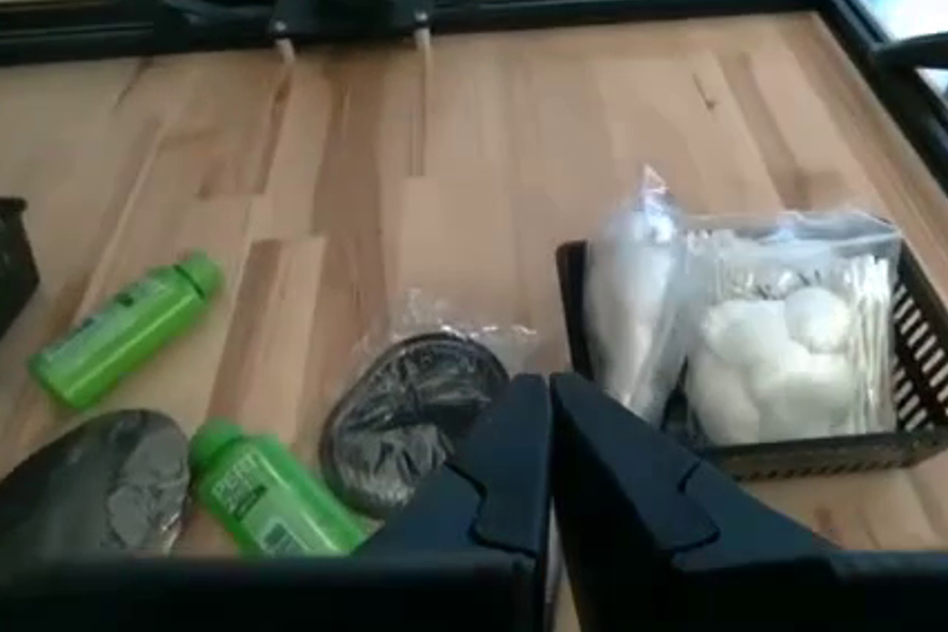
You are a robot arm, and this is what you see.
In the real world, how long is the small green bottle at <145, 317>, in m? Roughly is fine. 0.10 m
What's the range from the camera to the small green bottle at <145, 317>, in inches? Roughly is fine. 14 in
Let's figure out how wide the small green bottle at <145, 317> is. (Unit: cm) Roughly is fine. 3 cm
